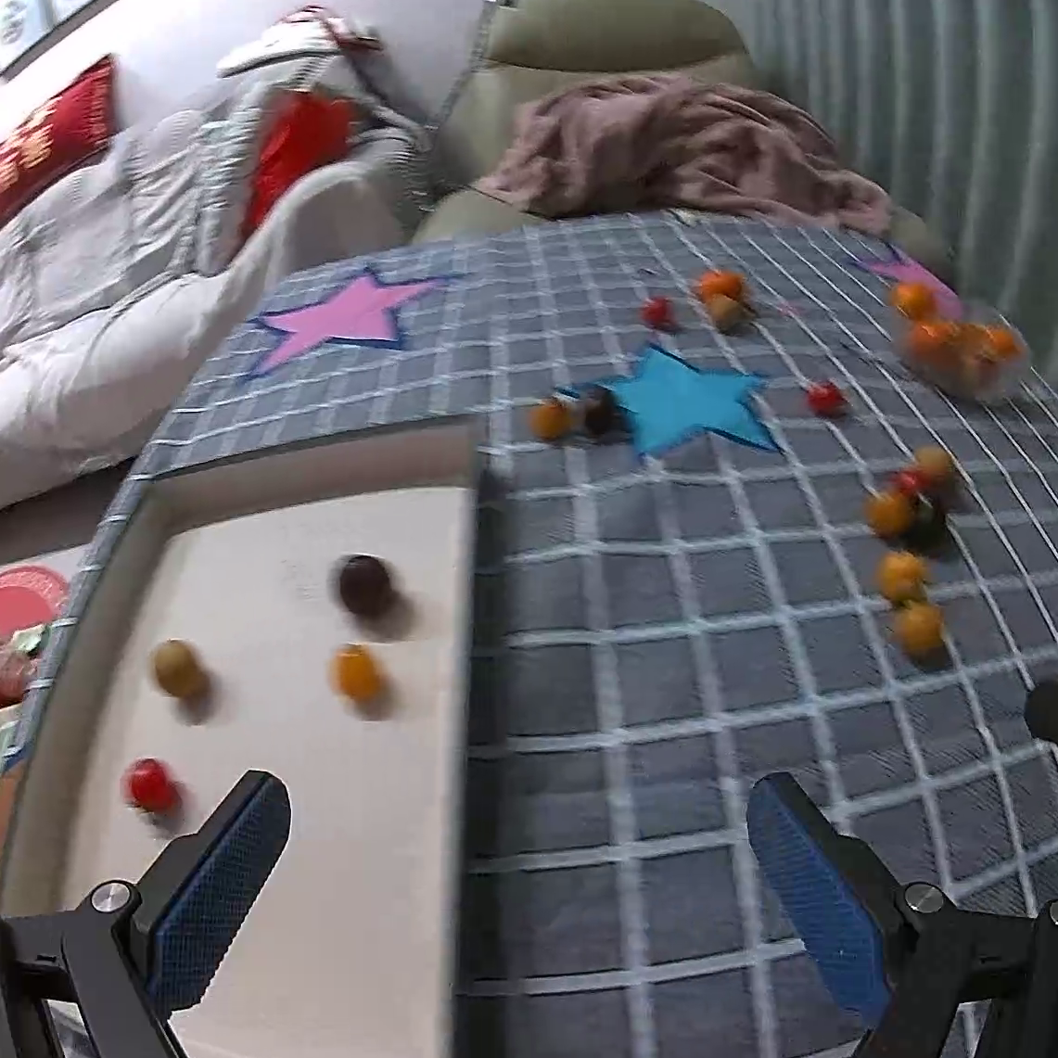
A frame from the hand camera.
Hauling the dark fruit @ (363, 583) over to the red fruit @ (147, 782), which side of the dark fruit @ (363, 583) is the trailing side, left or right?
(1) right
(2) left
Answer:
1
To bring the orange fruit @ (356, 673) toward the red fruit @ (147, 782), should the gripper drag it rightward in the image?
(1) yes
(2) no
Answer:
2
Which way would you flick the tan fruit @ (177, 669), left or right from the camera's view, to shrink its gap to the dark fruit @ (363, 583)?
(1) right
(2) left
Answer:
1
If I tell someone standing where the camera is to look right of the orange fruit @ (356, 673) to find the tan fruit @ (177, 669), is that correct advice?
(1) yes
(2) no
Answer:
2
